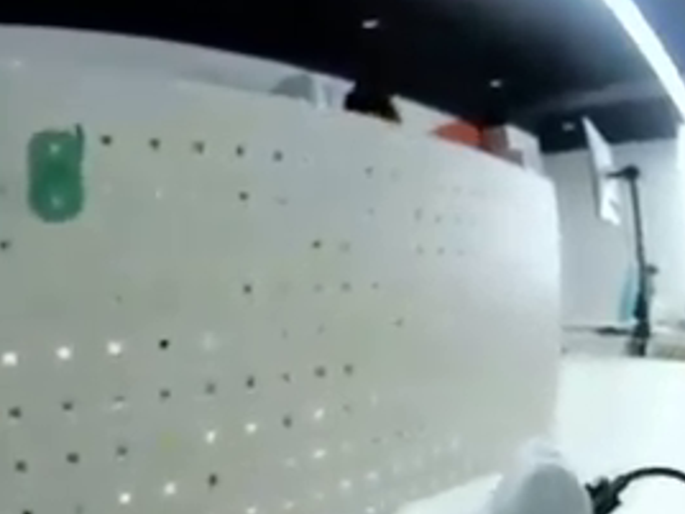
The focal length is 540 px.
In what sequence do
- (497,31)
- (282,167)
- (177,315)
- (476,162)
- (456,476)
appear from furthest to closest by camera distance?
(497,31) → (476,162) → (456,476) → (282,167) → (177,315)

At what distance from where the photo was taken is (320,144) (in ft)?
1.122

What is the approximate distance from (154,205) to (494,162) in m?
0.343

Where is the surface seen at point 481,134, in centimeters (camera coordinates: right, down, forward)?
(137.7, -117.3, 501.6)

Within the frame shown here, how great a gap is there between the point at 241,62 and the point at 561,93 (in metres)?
2.921

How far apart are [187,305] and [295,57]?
3.479 metres

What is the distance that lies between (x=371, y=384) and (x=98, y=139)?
0.756 feet

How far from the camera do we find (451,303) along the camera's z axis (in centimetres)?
42.7

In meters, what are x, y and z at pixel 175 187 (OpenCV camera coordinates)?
(-0.084, -0.037, 0.268)

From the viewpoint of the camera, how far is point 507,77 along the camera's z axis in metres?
4.207

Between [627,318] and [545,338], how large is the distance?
184.7 centimetres

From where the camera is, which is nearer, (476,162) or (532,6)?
(476,162)

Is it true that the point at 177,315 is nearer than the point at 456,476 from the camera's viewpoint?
Yes

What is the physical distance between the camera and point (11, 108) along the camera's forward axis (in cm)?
21.2

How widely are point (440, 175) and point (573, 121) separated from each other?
540.0 cm

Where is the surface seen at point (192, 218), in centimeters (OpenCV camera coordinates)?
(-7.6, -2.1, 27.4)

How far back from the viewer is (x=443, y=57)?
380.6cm

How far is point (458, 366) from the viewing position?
433 millimetres

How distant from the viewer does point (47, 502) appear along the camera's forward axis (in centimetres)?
20.7

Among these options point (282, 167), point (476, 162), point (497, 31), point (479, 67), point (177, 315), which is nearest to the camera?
point (177, 315)

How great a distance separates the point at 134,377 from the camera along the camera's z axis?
24.5 centimetres

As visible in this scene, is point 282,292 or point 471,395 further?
point 471,395

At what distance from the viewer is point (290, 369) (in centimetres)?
31.2
